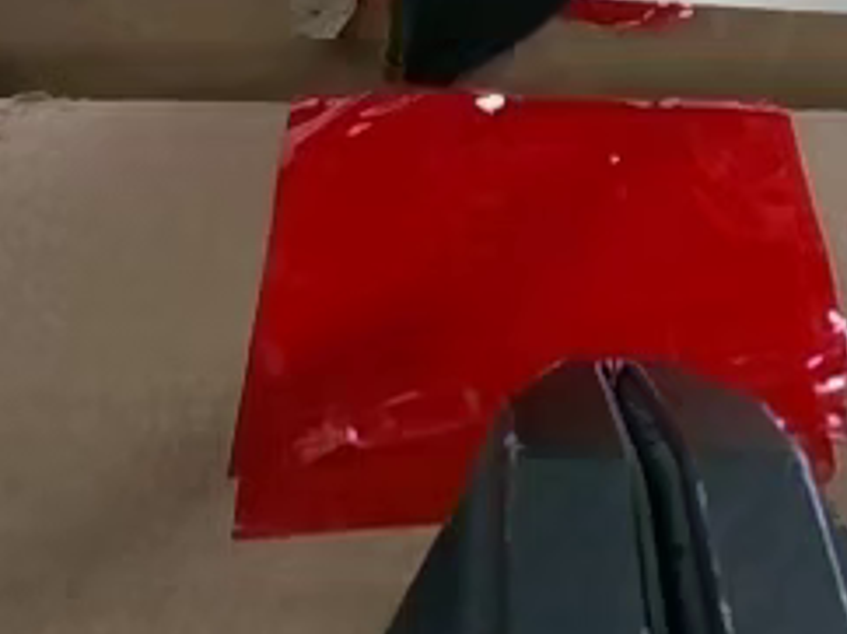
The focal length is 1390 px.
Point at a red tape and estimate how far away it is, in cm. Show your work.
Position in the image: (470, 239)
Endpoints: (256, 320), (832, 279)
Size in pixels = √((832 - 256)² + (320 - 279)²) = 577 px
True size ≈ 4.8 cm
Distance from the camera = focal length × true size / size in pixels = 1390 × 4.8 / 577 = 11.6 cm
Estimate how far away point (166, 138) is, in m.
0.126
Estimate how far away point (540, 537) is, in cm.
6.7
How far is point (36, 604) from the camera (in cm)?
9.8
